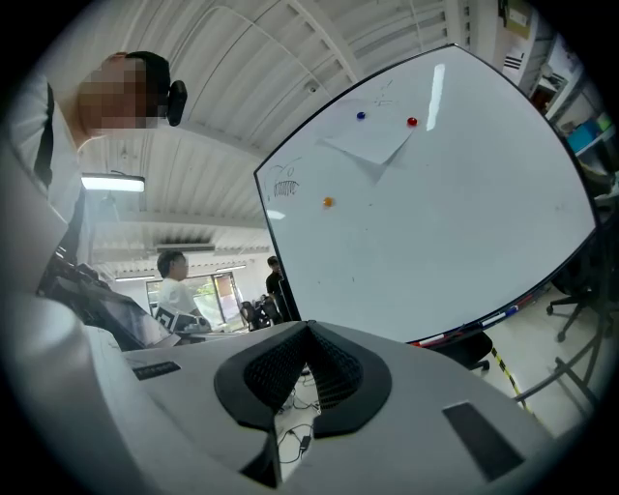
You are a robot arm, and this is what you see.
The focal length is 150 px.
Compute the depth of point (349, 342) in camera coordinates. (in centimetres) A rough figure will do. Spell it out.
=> Eight centimetres.
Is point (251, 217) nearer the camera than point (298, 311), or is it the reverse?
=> Point (298, 311).
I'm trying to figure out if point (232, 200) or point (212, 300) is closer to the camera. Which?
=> Point (232, 200).
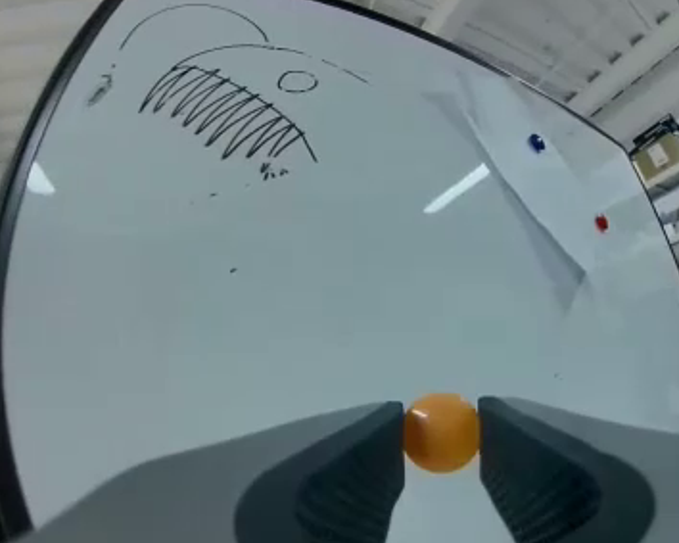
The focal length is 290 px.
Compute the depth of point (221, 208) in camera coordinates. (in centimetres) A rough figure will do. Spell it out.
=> Nineteen centimetres.
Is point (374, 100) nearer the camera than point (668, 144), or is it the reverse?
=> Point (374, 100).
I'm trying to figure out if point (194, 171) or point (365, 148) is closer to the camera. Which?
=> Point (194, 171).
